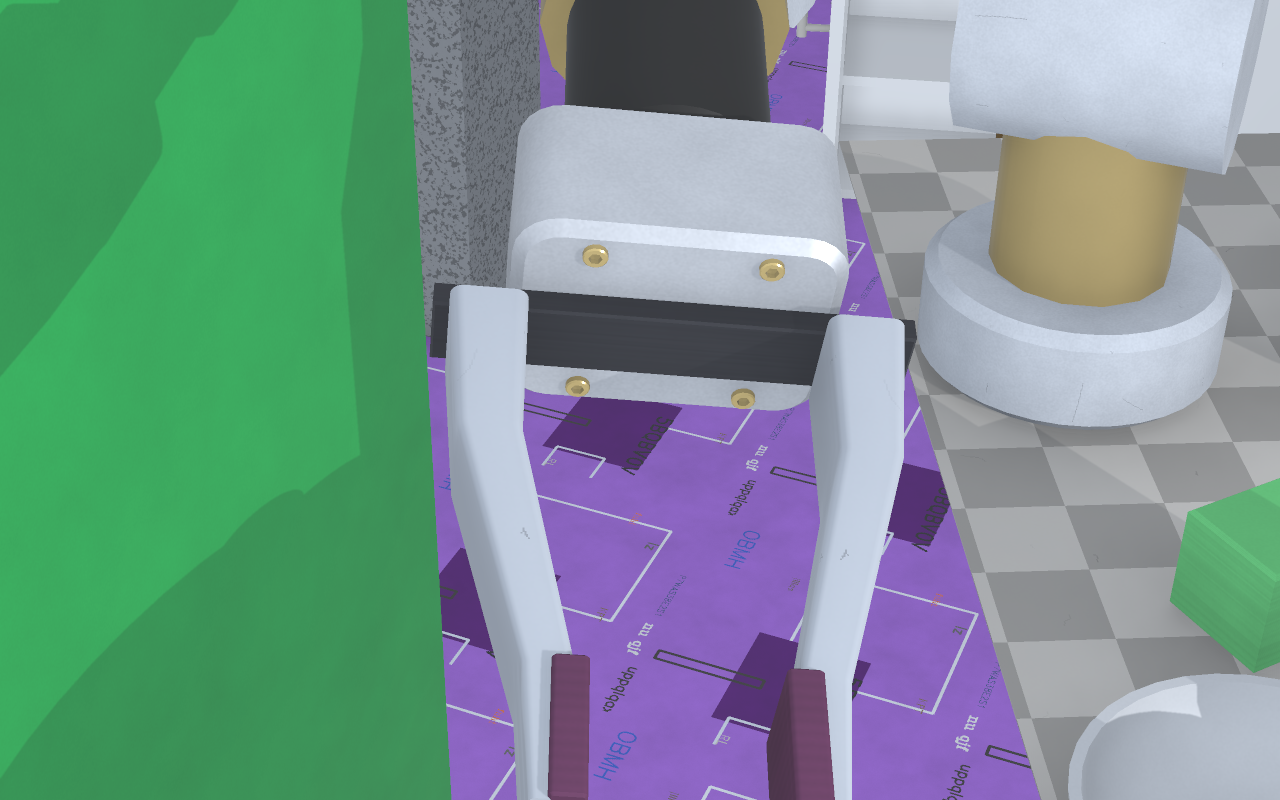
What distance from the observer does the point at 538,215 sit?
390 mm

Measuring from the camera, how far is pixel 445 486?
212.2 cm

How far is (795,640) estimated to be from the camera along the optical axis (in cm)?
193.0

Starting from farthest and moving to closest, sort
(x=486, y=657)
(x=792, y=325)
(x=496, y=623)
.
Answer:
(x=486, y=657), (x=792, y=325), (x=496, y=623)

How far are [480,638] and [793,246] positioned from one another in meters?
1.566

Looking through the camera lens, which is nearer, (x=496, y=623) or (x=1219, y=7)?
(x=496, y=623)

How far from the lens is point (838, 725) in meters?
0.334

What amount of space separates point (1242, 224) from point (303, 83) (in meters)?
0.341

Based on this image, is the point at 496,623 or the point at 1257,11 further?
the point at 1257,11

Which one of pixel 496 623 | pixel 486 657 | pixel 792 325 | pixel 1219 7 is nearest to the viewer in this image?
pixel 496 623

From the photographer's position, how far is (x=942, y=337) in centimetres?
65.1

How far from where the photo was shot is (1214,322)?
0.635 m

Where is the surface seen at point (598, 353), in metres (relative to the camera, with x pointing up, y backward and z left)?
(0.009, -0.403, 0.008)

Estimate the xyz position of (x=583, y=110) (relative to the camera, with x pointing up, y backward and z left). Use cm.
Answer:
(5.8, -41.0, 1.1)

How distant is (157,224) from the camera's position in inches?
25.00

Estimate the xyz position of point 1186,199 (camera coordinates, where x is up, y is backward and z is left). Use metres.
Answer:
(0.075, -0.765, -0.203)

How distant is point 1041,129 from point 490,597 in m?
0.312

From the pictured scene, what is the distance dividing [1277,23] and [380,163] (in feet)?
6.009

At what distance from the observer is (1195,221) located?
0.751 metres

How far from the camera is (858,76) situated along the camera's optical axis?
8.350 feet

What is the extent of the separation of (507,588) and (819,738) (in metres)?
0.058

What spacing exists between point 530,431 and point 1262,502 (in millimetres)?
1675

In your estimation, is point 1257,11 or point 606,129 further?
point 1257,11
